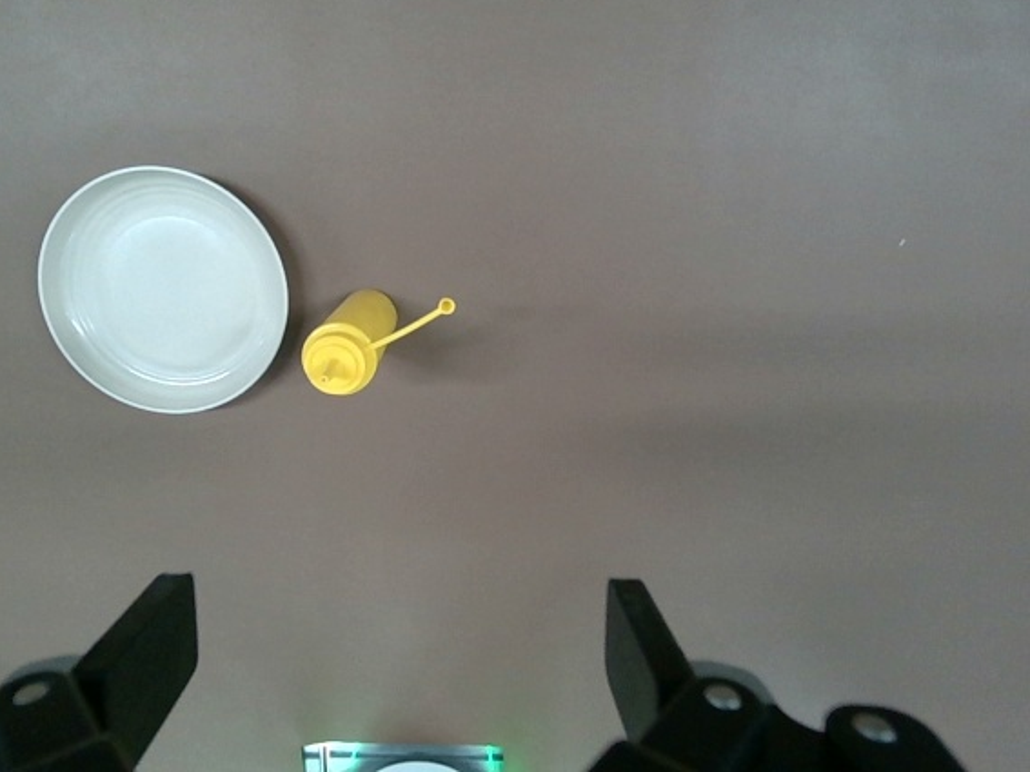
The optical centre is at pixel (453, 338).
Provide the 3D position vector of the yellow squeeze bottle in the camera's frame, axes x forward, y right, z down, in cm.
(43.0, -6.5, 0.4)
